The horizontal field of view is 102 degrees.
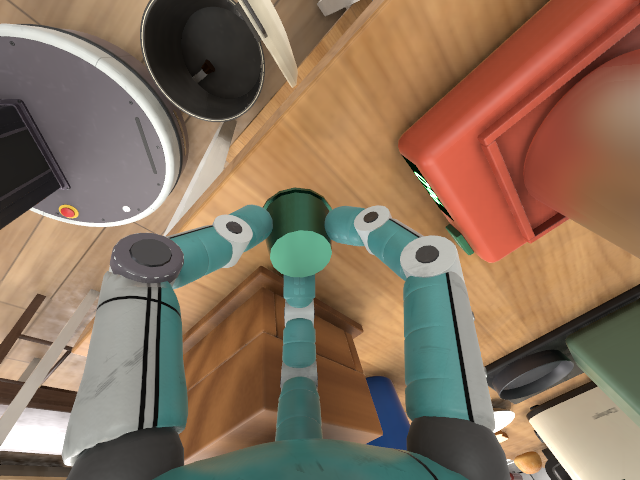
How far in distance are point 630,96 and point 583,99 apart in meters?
0.016

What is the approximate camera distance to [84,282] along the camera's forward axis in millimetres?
1230

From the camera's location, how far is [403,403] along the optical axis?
1.457ft

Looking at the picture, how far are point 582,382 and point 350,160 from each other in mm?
773

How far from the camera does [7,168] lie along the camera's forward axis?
58.5 cm

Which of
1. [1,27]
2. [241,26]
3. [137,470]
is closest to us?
[137,470]

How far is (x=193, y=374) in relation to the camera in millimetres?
207

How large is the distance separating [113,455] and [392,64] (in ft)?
0.590

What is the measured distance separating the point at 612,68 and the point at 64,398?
167.6cm

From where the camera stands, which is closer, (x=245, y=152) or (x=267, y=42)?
(x=245, y=152)

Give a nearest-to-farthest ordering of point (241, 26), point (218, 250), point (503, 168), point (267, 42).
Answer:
point (218, 250) → point (503, 168) → point (267, 42) → point (241, 26)

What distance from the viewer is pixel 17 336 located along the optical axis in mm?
1074

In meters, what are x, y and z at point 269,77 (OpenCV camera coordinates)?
(-0.173, -0.556, 0.892)

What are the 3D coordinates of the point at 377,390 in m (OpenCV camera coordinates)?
(0.075, 0.197, 0.341)

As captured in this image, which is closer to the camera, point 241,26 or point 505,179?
point 505,179

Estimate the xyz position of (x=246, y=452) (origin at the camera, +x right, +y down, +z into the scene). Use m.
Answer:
(-0.010, 0.028, 0.034)

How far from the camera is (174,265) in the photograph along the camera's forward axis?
0.065 m

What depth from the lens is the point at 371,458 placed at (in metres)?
0.033

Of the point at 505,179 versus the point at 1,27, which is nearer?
the point at 505,179

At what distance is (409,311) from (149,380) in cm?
5.5

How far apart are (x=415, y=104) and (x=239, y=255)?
140 millimetres

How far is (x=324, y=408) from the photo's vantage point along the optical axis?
0.561 feet

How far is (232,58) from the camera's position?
32.37 inches
